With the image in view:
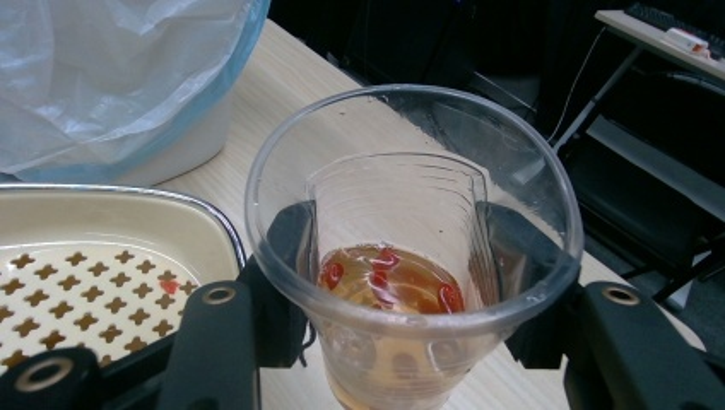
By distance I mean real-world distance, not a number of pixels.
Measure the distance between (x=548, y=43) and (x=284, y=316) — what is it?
2.111 meters

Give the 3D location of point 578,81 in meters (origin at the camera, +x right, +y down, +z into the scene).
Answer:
(1.035, -0.590, 1.761)

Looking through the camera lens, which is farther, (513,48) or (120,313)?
(513,48)

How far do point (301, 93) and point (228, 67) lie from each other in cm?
23.9

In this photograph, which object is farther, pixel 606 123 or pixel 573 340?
pixel 606 123

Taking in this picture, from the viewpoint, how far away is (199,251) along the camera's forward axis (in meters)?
0.173

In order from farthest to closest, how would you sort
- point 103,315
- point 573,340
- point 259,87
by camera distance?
point 259,87 → point 103,315 → point 573,340

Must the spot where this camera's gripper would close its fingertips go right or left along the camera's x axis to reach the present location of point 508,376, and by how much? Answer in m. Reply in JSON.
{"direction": "right", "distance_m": 0.113}

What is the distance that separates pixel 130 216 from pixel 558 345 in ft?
0.579

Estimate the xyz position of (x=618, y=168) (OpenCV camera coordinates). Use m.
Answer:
(0.800, -0.113, 1.152)

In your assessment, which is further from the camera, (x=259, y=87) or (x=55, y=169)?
(x=259, y=87)

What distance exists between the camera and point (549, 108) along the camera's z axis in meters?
1.969

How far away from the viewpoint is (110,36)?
0.214 m

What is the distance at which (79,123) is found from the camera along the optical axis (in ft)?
0.769

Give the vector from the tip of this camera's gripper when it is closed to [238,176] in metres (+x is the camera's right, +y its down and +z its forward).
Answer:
(-0.133, -0.035, 0.261)

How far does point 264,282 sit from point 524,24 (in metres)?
2.253

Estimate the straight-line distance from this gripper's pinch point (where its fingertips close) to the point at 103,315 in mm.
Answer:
127

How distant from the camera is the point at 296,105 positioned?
0.493 metres

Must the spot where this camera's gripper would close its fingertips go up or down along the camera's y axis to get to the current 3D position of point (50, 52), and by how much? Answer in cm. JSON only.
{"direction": "up", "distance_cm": 9.1}

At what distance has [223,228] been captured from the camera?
0.167m

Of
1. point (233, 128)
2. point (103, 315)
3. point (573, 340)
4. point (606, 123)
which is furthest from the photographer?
point (606, 123)

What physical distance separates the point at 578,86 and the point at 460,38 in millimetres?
622

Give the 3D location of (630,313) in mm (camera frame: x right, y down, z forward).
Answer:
(46, 19, 63)

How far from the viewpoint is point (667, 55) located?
114.5 cm

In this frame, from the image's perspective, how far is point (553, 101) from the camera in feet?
6.378

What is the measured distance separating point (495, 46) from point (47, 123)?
2.217 meters

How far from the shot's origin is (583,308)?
6.8 centimetres
